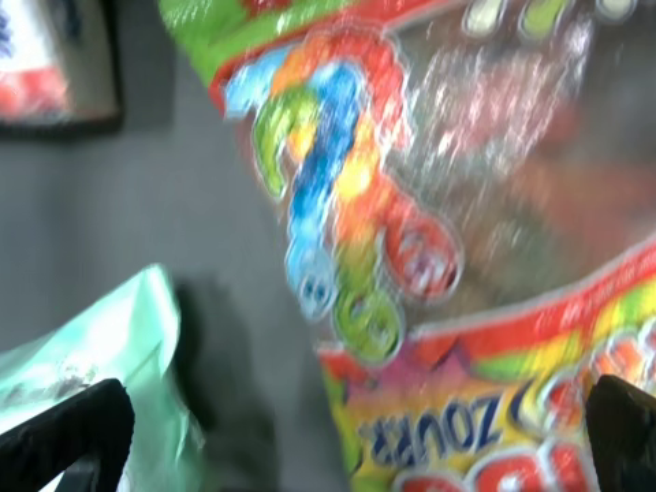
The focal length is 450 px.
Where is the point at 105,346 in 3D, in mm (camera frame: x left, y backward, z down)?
(62, -128, 28)

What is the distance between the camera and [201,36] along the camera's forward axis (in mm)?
125

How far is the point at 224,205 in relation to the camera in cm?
13.8

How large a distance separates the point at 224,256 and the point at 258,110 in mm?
47

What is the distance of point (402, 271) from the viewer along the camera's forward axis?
0.11 metres

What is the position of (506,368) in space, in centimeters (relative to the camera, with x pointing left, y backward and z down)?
(-4.2, -10.1, 2.9)

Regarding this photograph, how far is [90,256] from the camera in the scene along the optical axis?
0.15m

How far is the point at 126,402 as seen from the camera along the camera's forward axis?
0.10m

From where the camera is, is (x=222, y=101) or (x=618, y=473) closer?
(x=618, y=473)

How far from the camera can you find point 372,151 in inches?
4.24

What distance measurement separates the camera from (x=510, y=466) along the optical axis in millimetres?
102

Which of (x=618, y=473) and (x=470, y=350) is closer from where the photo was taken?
(x=618, y=473)

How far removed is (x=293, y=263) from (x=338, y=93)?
4.4 cm

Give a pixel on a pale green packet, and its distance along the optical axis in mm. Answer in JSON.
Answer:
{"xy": [48, 369], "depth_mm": 131}

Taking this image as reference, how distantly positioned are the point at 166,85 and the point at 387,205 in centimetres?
7.8

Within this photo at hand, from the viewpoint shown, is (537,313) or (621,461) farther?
(537,313)

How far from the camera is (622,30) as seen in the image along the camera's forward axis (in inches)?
3.95

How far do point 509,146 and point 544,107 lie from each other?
1.3 centimetres

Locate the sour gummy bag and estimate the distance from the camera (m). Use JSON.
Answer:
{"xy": [470, 205], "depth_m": 0.104}
